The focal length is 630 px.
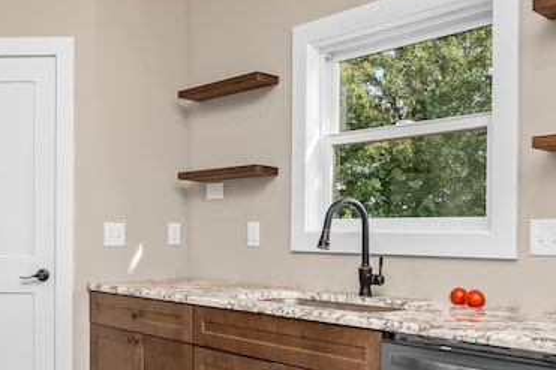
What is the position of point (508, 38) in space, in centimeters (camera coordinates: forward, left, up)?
(239, -82, 52)

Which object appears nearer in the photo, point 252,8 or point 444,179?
point 444,179

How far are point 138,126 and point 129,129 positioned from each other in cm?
6

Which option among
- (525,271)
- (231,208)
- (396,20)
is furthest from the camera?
(231,208)

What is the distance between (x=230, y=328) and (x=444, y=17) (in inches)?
59.8

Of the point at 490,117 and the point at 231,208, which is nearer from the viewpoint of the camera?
the point at 490,117

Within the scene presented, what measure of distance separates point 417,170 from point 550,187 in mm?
622

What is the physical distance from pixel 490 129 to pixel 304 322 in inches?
40.8

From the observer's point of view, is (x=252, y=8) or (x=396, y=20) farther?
(x=252, y=8)

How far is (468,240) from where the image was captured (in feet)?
8.01

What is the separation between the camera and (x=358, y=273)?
2.66 m

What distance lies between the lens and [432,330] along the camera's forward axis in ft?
5.85

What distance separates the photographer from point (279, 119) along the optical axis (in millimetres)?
3192

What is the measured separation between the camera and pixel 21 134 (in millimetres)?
3228

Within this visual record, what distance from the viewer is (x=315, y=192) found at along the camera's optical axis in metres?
3.04

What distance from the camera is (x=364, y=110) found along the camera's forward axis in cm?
300

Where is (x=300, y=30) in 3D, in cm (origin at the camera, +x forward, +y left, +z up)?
(312, -10, 73)

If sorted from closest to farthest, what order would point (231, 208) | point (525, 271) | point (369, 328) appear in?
point (369, 328) < point (525, 271) < point (231, 208)

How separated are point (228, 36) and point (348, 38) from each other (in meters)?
0.81

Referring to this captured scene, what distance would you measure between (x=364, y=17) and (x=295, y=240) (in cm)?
105

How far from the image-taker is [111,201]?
3.29 meters

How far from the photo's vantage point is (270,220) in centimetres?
318

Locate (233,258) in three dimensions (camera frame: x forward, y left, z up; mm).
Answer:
(3352, 241, -393)
